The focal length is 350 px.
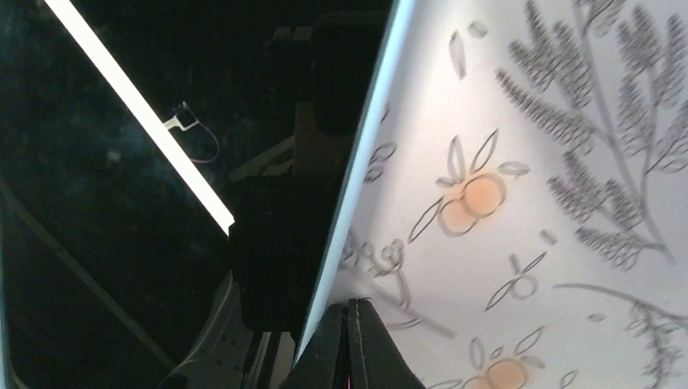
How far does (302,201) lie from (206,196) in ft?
0.082

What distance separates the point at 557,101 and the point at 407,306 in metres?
0.061

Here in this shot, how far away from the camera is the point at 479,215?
8.4 cm

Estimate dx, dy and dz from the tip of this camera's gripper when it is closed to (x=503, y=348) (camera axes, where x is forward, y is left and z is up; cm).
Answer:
(0.2, -4.2, -0.9)

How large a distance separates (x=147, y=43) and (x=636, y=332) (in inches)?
5.65

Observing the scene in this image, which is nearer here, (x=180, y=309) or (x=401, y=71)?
(x=401, y=71)

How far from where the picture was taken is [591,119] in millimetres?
76

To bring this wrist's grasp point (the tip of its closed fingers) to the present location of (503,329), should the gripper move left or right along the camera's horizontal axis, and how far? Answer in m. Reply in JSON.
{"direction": "right", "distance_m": 0.041}

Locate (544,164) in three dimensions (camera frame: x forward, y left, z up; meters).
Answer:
(0.080, -0.046, 0.008)

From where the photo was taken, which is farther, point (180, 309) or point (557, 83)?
point (180, 309)

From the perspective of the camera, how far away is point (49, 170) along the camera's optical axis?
8.6cm

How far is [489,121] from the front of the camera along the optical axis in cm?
7.7

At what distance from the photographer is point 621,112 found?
7.6 cm

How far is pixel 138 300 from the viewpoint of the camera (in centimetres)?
9.6

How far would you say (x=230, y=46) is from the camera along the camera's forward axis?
0.245 feet

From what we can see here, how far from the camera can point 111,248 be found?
92mm

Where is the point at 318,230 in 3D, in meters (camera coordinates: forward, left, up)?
(0.086, 0.007, -0.008)

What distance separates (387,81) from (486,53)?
0.021m

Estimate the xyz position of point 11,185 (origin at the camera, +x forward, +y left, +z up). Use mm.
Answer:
(87, 84, 3)

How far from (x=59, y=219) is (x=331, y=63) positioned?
8.1 centimetres

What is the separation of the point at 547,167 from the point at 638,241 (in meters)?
0.032

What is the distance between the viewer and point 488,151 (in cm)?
7.9

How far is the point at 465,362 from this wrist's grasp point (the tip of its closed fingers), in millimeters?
35
